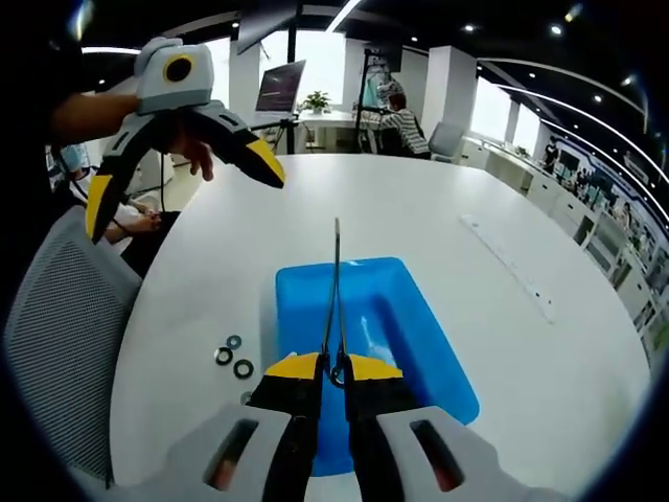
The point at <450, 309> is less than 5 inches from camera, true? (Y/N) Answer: N
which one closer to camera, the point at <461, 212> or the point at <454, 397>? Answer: The point at <454, 397>
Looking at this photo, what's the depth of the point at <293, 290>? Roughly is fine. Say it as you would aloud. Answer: Eight inches
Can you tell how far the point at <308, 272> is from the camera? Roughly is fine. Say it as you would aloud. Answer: Eight inches
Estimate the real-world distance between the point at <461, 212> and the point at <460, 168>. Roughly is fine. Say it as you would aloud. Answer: Twenty inches
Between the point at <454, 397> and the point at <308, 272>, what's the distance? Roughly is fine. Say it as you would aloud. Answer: Six inches
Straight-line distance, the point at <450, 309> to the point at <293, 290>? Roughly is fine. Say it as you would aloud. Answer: Seven inches
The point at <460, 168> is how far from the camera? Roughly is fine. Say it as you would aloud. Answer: Thirty-one inches
